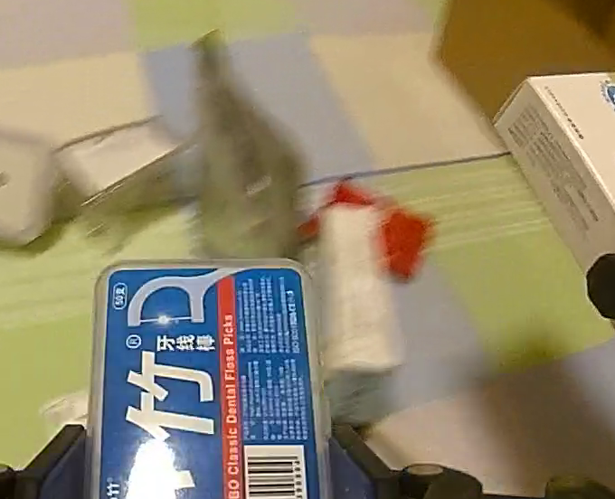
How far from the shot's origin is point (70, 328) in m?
0.35

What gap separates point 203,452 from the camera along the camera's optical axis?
0.14 metres

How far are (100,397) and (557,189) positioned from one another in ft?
0.50

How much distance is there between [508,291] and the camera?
41.9cm

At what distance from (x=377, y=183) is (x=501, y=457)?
0.681ft

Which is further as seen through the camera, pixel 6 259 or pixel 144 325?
pixel 6 259

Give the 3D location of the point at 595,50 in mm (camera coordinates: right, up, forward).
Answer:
(189, 128, 396)

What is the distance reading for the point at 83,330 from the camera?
1.141ft

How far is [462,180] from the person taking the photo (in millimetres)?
484

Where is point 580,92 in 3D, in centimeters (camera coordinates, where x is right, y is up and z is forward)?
(9.5, 5.4, 21.5)

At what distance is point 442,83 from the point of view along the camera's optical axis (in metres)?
0.57

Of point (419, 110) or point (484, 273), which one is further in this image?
point (419, 110)

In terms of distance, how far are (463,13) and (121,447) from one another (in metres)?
0.49

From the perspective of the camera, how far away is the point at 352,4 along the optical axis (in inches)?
24.97

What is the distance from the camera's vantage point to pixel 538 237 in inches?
18.09

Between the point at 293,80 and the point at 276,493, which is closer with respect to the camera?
the point at 276,493

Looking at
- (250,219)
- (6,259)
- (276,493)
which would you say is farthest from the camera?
(6,259)

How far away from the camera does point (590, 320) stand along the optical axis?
0.42 metres

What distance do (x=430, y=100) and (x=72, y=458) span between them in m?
0.47

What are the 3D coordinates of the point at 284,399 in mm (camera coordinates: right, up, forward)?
(-5, -33, 147)

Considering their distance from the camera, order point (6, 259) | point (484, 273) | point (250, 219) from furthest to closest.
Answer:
point (484, 273)
point (6, 259)
point (250, 219)

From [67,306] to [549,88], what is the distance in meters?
0.27

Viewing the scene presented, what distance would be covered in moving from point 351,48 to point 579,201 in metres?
0.41
